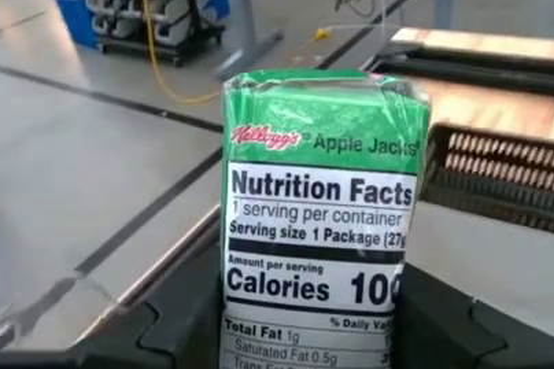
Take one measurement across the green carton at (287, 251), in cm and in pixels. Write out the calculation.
Real size ≈ 3.2 cm
Opposite edges: (221, 250), (403, 255)
Size in the image = √((403 − 221)² + (255 − 250)²) = 182 px
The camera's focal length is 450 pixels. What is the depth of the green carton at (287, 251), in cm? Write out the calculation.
Distance from the camera = focal length × real size / size in the image = 450 × 3.2 / 182 = 7.9 cm
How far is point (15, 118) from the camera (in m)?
2.724
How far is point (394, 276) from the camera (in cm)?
8.1
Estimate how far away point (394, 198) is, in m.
0.074
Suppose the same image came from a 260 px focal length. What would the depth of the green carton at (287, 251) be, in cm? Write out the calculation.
Distance from the camera = focal length × real size / size in the image = 260 × 3.2 / 182 = 4.6 cm
